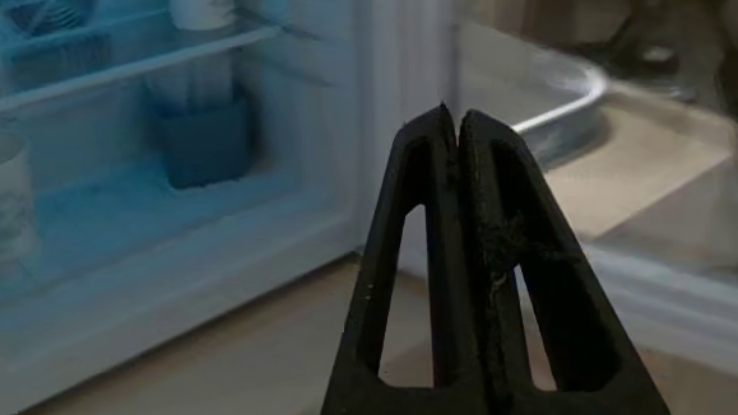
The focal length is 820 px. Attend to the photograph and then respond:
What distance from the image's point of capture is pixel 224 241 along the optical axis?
2.314 ft

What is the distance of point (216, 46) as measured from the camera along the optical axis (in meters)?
0.68

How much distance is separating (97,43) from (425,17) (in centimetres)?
30.0

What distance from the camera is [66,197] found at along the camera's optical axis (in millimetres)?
757

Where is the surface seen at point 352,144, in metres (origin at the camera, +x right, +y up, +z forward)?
(-0.014, 0.054, 0.709)

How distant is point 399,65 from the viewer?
0.62m

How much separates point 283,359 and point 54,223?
0.24 metres

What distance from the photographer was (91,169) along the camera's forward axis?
78.5 cm

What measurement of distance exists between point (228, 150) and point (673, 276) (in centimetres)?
40.0

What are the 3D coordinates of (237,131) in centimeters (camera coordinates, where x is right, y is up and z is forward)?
(-12.0, 6.9, 76.1)

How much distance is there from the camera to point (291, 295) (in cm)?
72.3

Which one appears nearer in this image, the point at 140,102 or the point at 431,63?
the point at 431,63

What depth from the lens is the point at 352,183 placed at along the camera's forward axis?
2.396 ft

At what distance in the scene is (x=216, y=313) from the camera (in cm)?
67.6

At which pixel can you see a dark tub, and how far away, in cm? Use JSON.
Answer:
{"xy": [204, 139], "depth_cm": 75.2}

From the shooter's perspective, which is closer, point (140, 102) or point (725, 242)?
point (725, 242)

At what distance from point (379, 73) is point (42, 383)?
0.33m
